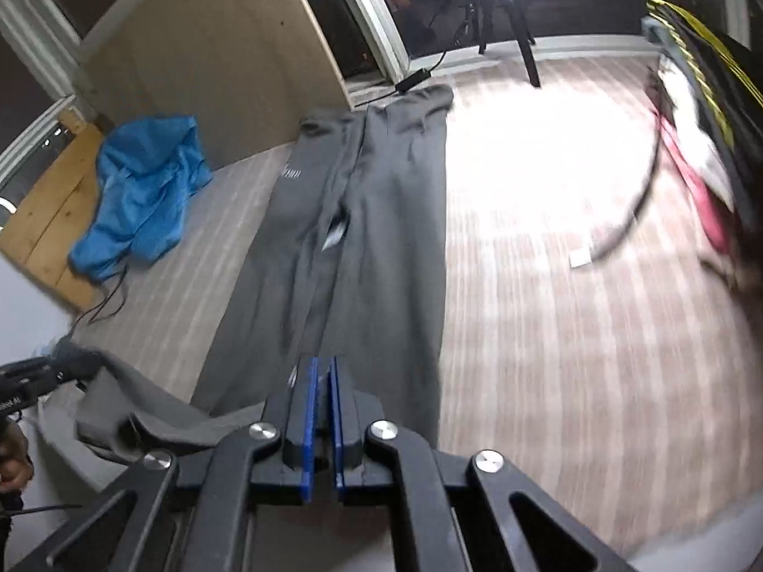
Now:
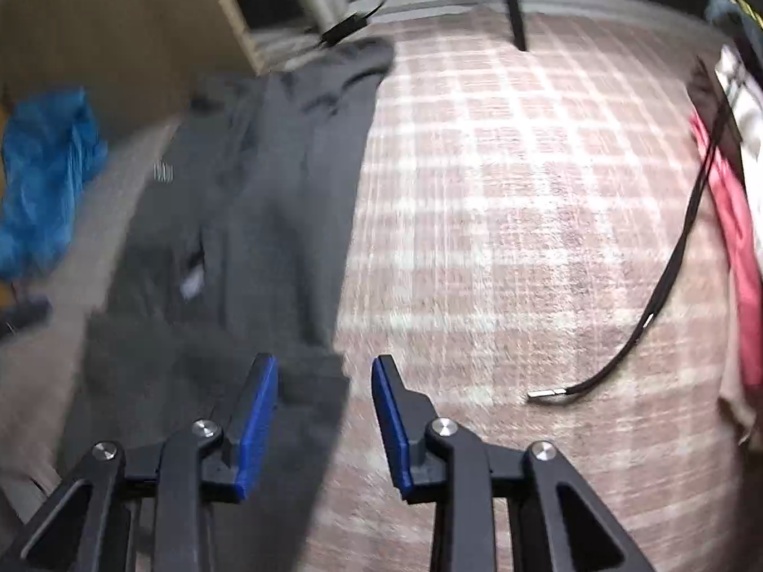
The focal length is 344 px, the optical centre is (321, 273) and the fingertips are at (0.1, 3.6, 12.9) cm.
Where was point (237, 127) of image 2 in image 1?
[351, 142]
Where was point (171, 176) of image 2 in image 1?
[298, 173]
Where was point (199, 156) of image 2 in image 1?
[321, 161]
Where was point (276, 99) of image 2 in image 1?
[376, 124]
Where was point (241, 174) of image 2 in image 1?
[364, 168]
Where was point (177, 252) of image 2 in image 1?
[320, 217]
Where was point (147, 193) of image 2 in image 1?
[278, 185]
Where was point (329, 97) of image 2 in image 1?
[418, 123]
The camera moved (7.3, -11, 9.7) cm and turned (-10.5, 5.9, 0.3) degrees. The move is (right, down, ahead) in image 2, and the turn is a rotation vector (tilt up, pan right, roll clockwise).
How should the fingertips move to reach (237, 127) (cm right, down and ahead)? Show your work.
In image 1: (351, 142)
Lens distortion: too large to triangulate
Estimated depth ≈ 29.7 cm
Right of the camera ≈ -8.0 cm
Down from the camera ≈ -13.8 cm
Offset = (right, down, depth) − fingertips = (-8.0, -13.8, 29.7) − (0.1, 3.6, 12.9) = (-8.1, -17.4, 16.8) cm
Between the fingers? no
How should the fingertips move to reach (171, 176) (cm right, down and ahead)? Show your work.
In image 1: (298, 173)
Lens distortion: too large to triangulate
Estimated depth ≈ 29.7 cm
Right of the camera ≈ -14.5 cm
Down from the camera ≈ -9.4 cm
Offset = (right, down, depth) − fingertips = (-14.5, -9.4, 29.7) − (0.1, 3.6, 12.9) = (-14.6, -13.0, 16.8) cm
Between the fingers? no
